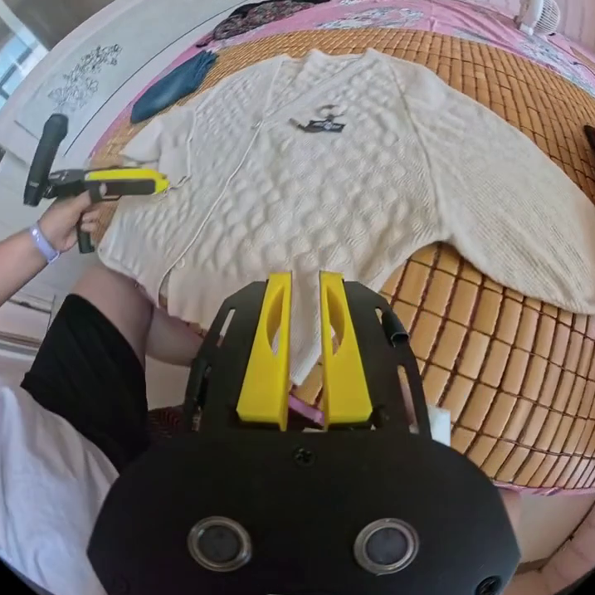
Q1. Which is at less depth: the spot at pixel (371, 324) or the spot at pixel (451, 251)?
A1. the spot at pixel (371, 324)

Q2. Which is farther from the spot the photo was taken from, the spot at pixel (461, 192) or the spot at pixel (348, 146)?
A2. the spot at pixel (348, 146)

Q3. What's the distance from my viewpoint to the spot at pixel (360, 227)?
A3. ~20.7 centimeters

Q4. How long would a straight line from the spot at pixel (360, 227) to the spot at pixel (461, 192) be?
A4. ~11.7 centimeters

